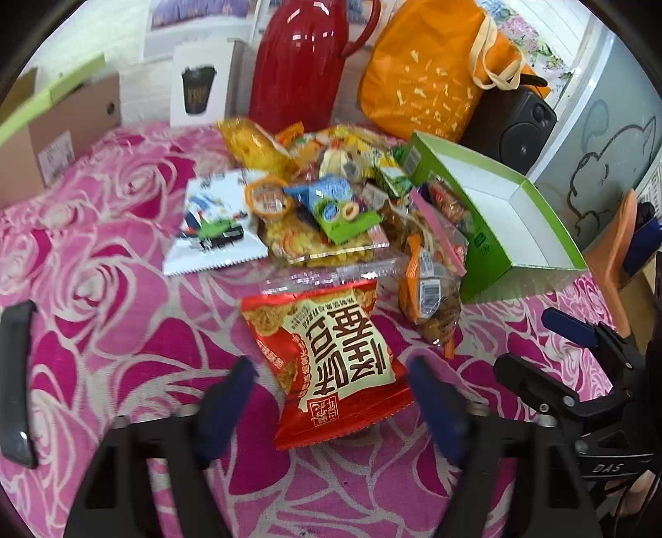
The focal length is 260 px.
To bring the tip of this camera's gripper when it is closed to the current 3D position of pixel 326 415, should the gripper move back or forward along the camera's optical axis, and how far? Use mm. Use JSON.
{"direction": "back", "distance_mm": 20}

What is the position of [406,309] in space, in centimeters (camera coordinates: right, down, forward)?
(5.2, 1.4, 17.4)

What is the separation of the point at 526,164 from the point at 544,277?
0.313 metres

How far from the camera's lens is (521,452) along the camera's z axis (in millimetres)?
53

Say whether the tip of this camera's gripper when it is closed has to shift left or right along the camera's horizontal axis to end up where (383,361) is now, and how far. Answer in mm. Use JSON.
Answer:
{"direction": "right", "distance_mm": 25}

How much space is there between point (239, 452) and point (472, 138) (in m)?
0.592

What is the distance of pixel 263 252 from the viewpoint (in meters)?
0.165

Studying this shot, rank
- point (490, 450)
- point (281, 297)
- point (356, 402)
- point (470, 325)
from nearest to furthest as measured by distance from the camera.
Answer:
point (490, 450), point (356, 402), point (281, 297), point (470, 325)

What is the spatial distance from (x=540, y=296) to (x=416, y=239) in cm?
25.1

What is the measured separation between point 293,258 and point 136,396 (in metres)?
0.135

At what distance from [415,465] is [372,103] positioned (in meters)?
0.436

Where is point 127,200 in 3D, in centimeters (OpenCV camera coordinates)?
(-20.3, -8.8, 18.0)

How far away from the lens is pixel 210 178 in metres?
0.176

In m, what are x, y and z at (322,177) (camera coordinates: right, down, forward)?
(-0.008, -0.088, 0.186)

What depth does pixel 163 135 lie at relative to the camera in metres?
0.253

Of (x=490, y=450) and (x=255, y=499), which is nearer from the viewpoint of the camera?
(x=490, y=450)

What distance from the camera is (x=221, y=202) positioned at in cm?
17.0

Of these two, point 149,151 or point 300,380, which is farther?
point 149,151

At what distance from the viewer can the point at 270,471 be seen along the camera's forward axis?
109mm

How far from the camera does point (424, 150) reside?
9.80 inches

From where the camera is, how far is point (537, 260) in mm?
320

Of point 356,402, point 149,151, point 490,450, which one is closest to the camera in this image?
point 490,450

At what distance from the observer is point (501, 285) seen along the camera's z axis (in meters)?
0.197

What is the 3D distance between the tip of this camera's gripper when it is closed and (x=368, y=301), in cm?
4.3

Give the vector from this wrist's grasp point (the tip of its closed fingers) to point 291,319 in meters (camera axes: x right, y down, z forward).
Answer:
(-0.022, -0.019, 0.004)

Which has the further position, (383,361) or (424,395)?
(383,361)

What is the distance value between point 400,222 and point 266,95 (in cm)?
28.3
